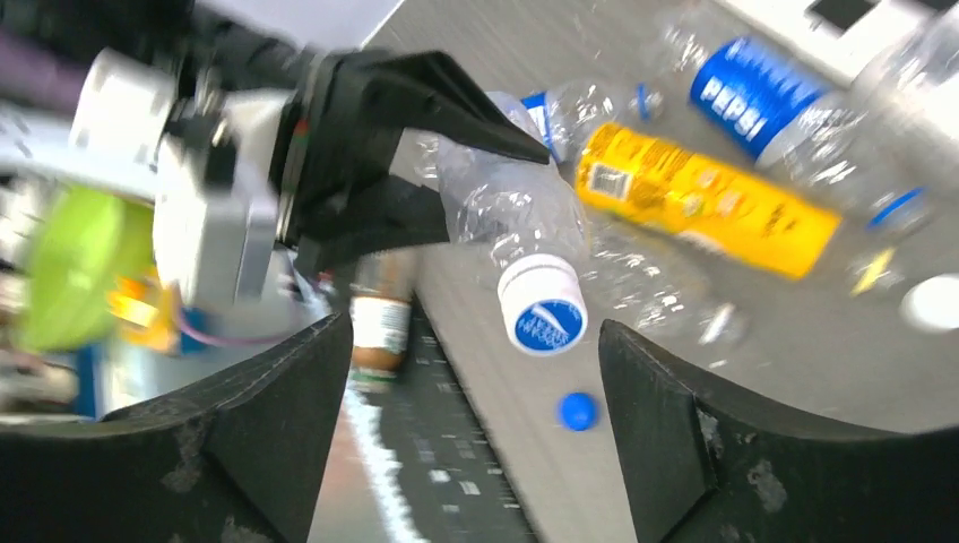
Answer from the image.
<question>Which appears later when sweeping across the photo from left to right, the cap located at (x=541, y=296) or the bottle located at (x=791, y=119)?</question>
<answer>the bottle</answer>
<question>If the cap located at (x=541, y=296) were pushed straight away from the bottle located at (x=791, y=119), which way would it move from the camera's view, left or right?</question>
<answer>left</answer>
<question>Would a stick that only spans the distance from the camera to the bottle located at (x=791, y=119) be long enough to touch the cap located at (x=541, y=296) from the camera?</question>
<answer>yes</answer>
